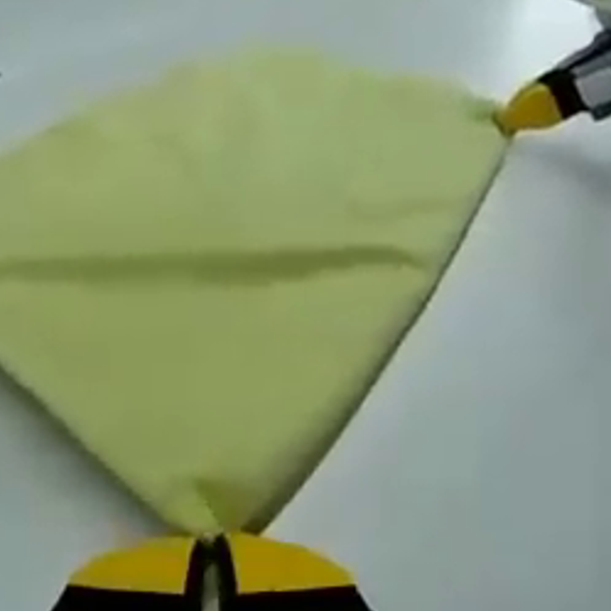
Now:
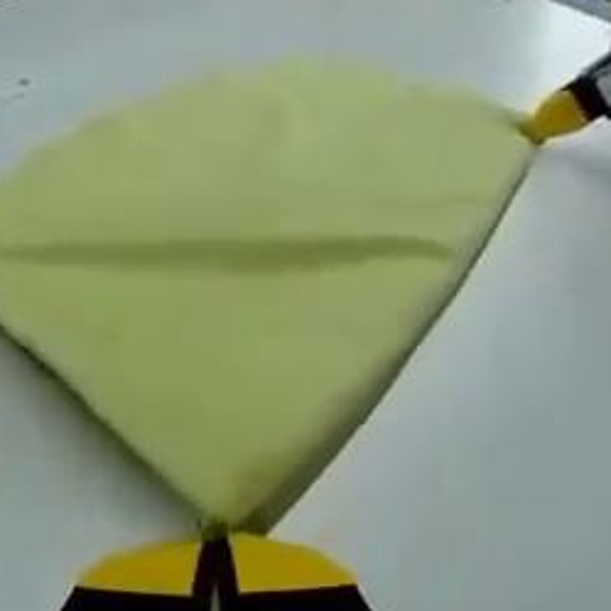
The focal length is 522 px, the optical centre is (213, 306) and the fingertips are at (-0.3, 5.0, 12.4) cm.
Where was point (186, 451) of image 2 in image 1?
[162, 470]
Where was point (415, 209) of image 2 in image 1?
[388, 215]
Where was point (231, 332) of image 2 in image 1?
[210, 346]
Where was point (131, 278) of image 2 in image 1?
[108, 292]
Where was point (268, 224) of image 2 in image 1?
[238, 233]
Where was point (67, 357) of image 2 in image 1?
[41, 375]
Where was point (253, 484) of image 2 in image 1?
[234, 497]
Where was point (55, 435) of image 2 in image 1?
[36, 453]
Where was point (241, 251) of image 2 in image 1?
[213, 261]
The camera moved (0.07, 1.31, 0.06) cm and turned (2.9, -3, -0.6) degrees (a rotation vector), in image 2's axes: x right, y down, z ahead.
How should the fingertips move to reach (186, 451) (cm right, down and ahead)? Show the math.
Same point in image 1: (162, 470)
Lens distortion: small
Without the rotation = (162, 470) rotated by (-2.9, 3, 0.6) degrees = (187, 498)
Parallax in y = 498 - 451 = 47 px
Pixels from centre = 498 - 306 = 192 px
Depth = (focal length * move down - pixels from centre * move ahead) / parallax = (522 * 1.31 - 192 * 0.06) / 47 = (683.82 - 11.52) / 47 = 672.3 / 47 = 14.3 cm
Right of the camera = (x - centre x) * depth / focal length = (186 - 213) * 14.3 / 522 = -0.7 cm
Down from the camera = (y - centre y) * depth / focal length = (451 - 306) * 14.3 / 522 = 4.0 cm
Offset = (right, down, depth) - fingertips = (-0.7, 4.0, 14.3) - (-0.3, 5.0, 12.4) = (-0.4, -1.0, 1.9) cm
Between the fingers? no
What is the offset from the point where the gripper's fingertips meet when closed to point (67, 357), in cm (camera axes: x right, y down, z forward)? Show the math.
Same point in image 1: (41, 375)
Lens distortion: small
Without the rotation = (41, 375) rotated by (-2.9, 3, 0.6) degrees = (69, 399)
Parallax in y = 399 - 357 = 42 px
Pixels from centre = 399 - 306 = 93 px
Depth = (focal length * move down - pixels from centre * move ahead) / parallax = (522 * 1.31 - 93 * 0.06) / 42 = (683.82 - 5.58) / 42 = 678.24 / 42 = 16.1 cm
Right of the camera = (x - centre x) * depth / focal length = (67 - 213) * 16.1 / 522 = -4.5 cm
Down from the camera = (y - centre y) * depth / focal length = (357 - 306) * 16.1 / 522 = 1.6 cm
Offset = (right, down, depth) - fingertips = (-4.5, 1.6, 16.1) - (-0.3, 5.0, 12.4) = (-4.2, -3.4, 3.7) cm
Between the fingers? no
